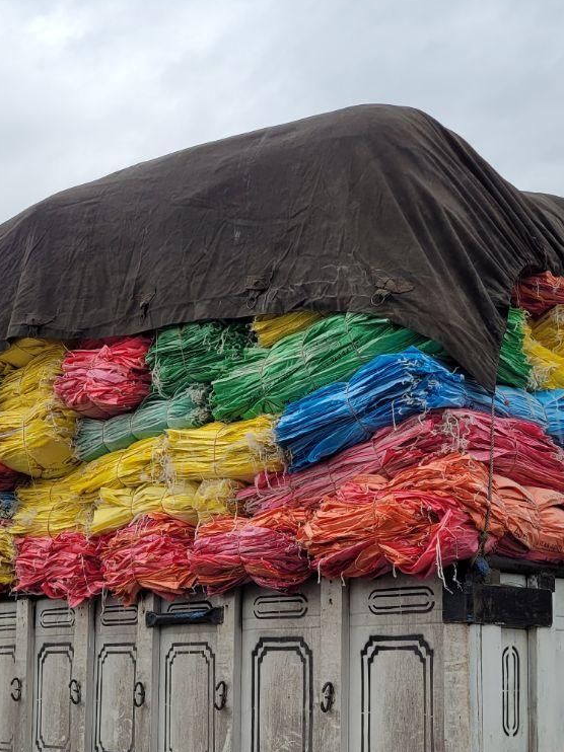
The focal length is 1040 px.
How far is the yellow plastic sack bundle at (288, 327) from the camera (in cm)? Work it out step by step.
Edge pixels: (257, 343), (319, 313)
Actual size ≈ 29.8 cm
Size in the image = √((319 − 257)² + (343 − 313)²) = 69 px
Depth = focal length × actual size / size in the image = 1040 × 29.8 / 69 = 449.2 cm
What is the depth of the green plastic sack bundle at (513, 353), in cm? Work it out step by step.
Edge pixels: (522, 311), (512, 388)
Actual size ≈ 32.4 cm
Size in the image = √((522 − 512)² + (388 − 311)²) = 78 px
Depth = focal length × actual size / size in the image = 1040 × 32.4 / 78 = 432.0 cm
